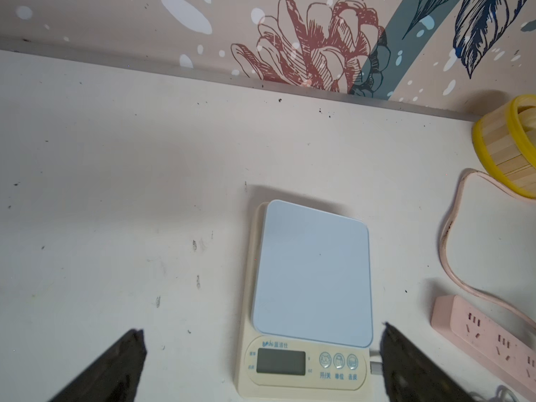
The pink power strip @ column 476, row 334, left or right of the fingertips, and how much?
25.4 centimetres right
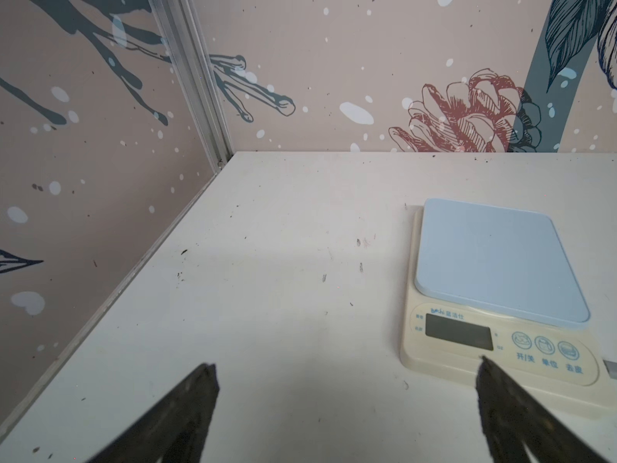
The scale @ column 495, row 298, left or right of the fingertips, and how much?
12.5 centimetres right
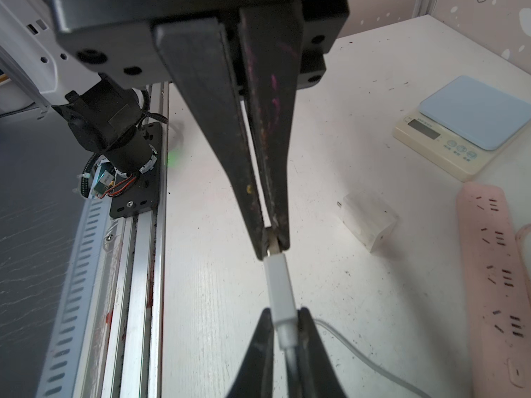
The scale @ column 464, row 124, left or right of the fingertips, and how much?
27.1 centimetres right
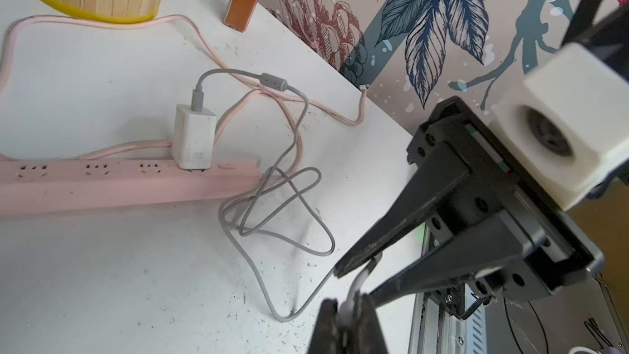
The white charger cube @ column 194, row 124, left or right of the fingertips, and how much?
14.8 centimetres left
